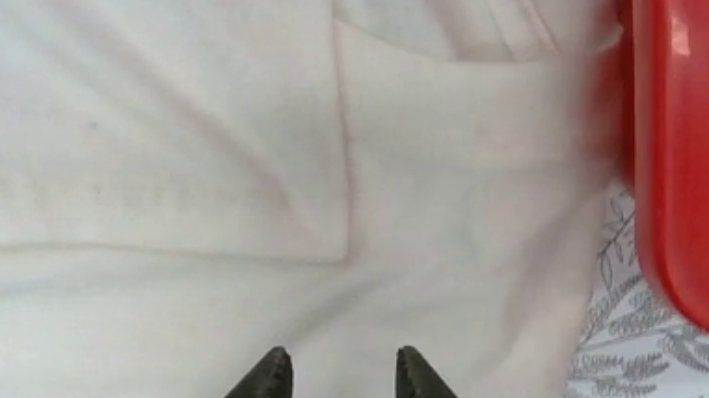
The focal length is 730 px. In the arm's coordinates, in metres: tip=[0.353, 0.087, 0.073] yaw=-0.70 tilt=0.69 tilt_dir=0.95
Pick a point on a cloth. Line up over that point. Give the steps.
Cloth: pixel (114, 123)
Going straight down, the gripper lands at: (359, 296)
Error right in the image ~ -0.069 m
Error up in the image ~ 0.049 m
Image right, in the arm's axes = (cos(yaw), sin(yaw)) = (cos(-0.70), sin(-0.70)) = (0.765, -0.644)
Image up, in the arm's axes = (-sin(yaw), cos(yaw)) = (0.644, 0.765)
Move = error right * image right + error up * image up = -0.069 * (0.765, -0.644) + 0.049 * (0.644, 0.765) = (-0.021, 0.082) m
Goal = tip + move = (0.353, 0.087) + (-0.021, 0.082) = (0.332, 0.169) m
Length of the move = sqrt((-0.021)**2 + 0.082**2) = 0.085 m
Already lined up (within 0.02 m)? 0.085 >= 0.02, so no
